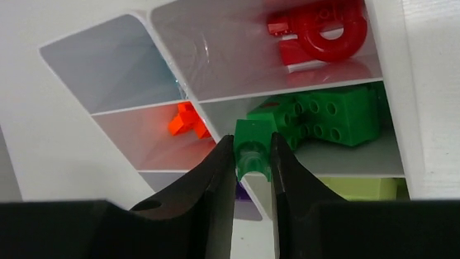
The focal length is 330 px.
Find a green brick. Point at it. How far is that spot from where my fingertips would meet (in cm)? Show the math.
Where the fingertips would meet: at (254, 140), depth ≈ 14.9 cm
Green brick: at (252, 141), depth ≈ 13.5 cm
Forward = object depth - fingertip depth = 13.5 - 14.9 = -1.4 cm
Right of the fingertips ≈ 0.0 cm
Down from the fingertips ≈ -0.1 cm
Distance = √(forward² + right² + down²) = √((-1.4)² + 0.0² + (-0.1)²) = 1.4 cm
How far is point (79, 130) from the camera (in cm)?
42.5
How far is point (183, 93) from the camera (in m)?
0.172
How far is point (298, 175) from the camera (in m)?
0.095
